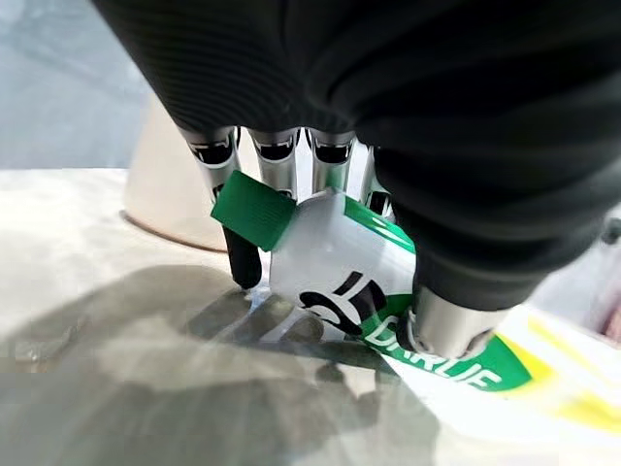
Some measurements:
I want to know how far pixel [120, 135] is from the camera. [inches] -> 16 in
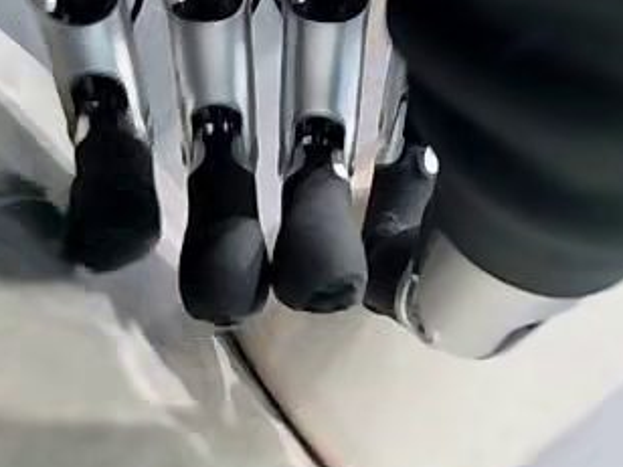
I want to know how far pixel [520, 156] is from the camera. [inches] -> 3 in
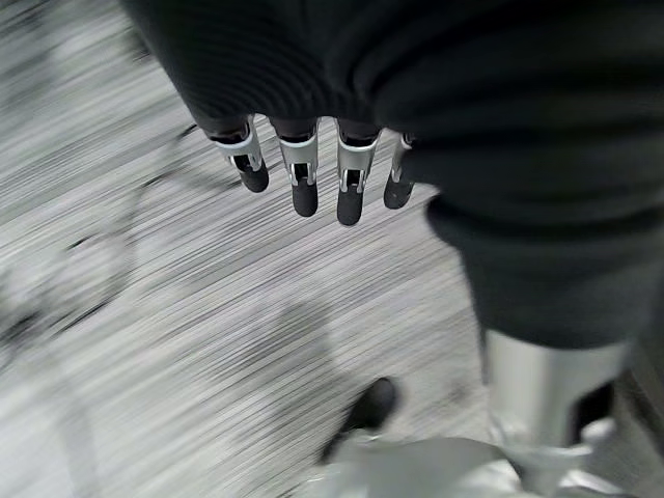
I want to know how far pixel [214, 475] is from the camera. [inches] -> 22 in
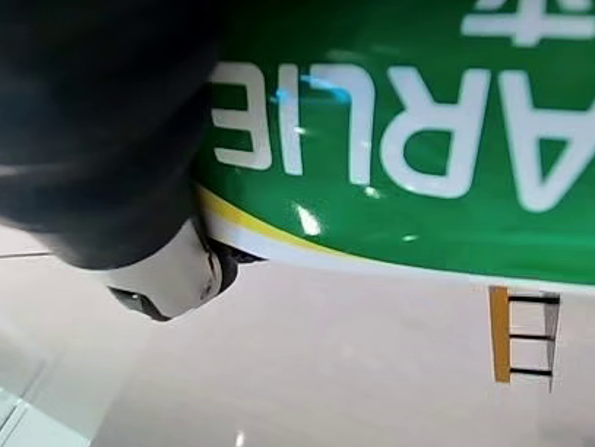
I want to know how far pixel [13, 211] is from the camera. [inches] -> 3 in
